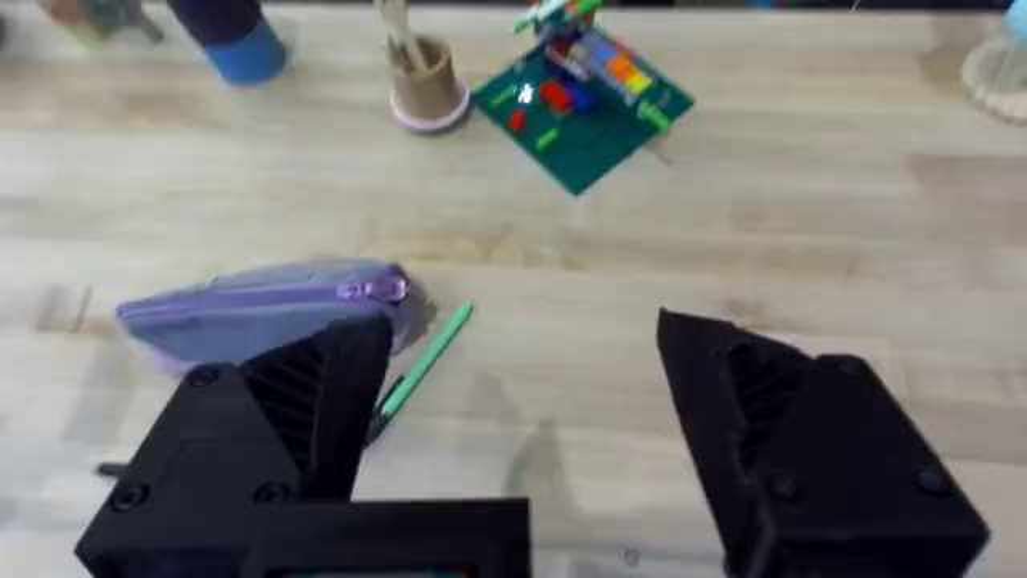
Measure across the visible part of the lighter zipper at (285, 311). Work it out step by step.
True size ~ 22.8 cm
Edges: (121, 325), (419, 300)
Size in the image = sqrt((419 - 121)**2 + (325 - 300)**2) = 299 px
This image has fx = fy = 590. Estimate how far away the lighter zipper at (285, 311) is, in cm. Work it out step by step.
Depth = focal length * true size / size in the image = 590 * 22.8 / 299 = 45.0 cm
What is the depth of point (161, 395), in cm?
49.6
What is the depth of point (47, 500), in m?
0.468
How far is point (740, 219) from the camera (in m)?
0.521
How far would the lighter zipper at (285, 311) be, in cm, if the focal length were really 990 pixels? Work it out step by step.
Depth = focal length * true size / size in the image = 990 * 22.8 / 299 = 75.5 cm
